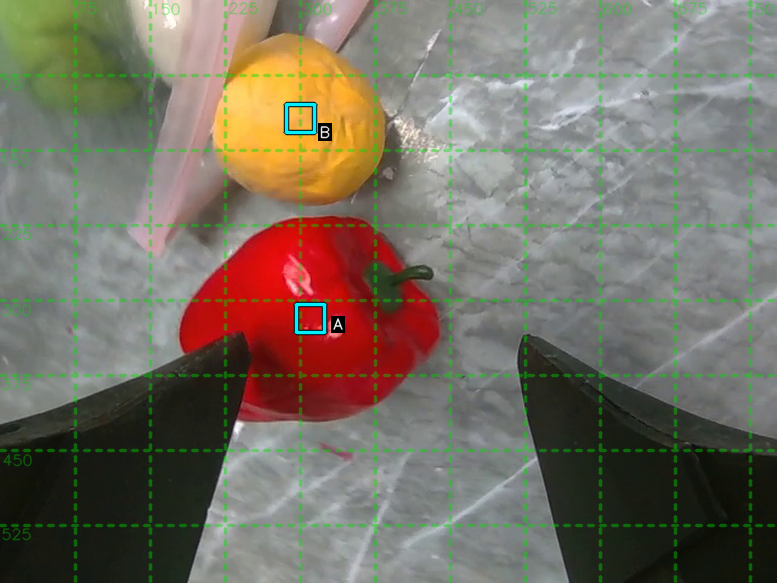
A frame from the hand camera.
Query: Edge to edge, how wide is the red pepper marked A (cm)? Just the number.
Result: 7.1
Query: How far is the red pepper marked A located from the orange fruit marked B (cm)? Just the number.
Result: 6.4
